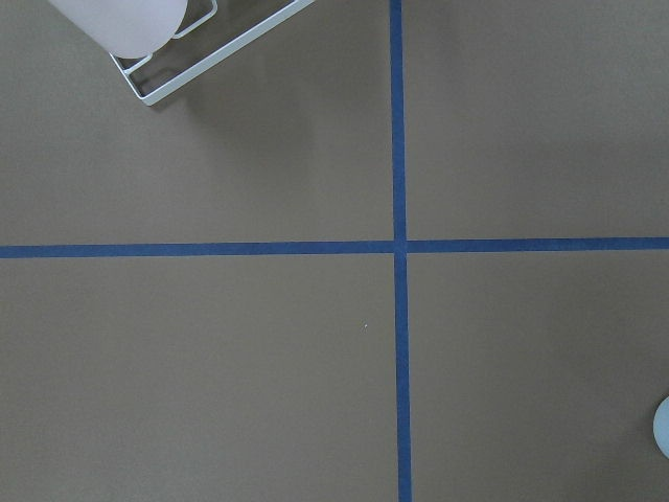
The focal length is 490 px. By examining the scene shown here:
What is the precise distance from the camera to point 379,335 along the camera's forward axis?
385 millimetres

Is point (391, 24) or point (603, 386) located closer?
point (603, 386)

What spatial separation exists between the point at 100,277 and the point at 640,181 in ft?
1.442

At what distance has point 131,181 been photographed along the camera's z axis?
0.402 m

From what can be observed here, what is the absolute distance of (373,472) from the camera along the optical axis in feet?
1.242

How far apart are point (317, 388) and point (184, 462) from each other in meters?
0.121

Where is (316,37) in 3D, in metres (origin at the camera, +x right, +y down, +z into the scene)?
(-0.016, -0.179, 0.402)

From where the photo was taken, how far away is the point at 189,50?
1.328 feet

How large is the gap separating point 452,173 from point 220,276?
204mm

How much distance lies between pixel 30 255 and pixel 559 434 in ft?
1.472

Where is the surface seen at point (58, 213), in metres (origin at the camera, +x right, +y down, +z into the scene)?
(-0.230, -0.033, 0.404)

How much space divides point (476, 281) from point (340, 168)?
0.141m

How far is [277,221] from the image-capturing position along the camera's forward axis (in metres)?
0.394

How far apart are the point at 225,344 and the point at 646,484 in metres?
0.342

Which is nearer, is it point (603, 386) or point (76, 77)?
point (603, 386)

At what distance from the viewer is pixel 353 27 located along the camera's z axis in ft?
1.314

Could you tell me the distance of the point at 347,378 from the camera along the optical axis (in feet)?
1.259

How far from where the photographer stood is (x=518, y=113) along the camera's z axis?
1.279 ft

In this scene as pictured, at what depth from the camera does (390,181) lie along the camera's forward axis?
15.40 inches

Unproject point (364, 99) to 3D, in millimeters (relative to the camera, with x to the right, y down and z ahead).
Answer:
(24, -125, 396)
